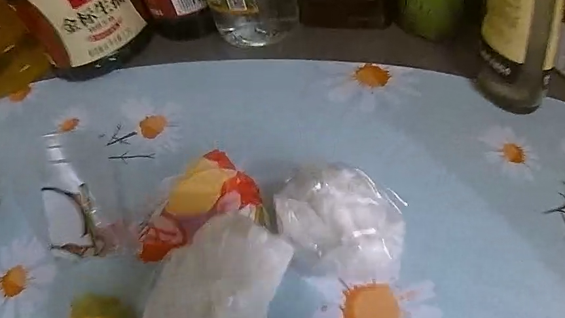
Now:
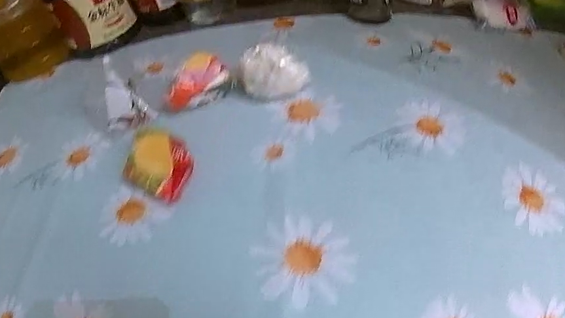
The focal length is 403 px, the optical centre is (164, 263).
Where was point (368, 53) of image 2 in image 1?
[502, 180]
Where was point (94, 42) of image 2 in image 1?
[77, 61]
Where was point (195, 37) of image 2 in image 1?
[228, 72]
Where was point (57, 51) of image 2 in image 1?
[37, 60]
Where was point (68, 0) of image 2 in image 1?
[33, 0]
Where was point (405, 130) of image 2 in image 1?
out of view
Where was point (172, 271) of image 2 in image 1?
out of view
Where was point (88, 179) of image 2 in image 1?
out of view
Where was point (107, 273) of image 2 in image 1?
out of view
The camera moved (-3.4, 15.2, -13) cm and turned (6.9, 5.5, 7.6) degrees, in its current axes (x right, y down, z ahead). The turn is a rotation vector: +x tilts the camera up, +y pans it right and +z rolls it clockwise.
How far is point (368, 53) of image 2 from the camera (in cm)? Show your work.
In image 1: (502, 180)
Lens distortion: too large to triangulate
Estimated depth ≈ 30.6 cm
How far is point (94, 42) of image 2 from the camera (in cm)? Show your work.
In image 1: (77, 61)
Lens distortion: too large to triangulate
Estimated depth ≈ 43.2 cm
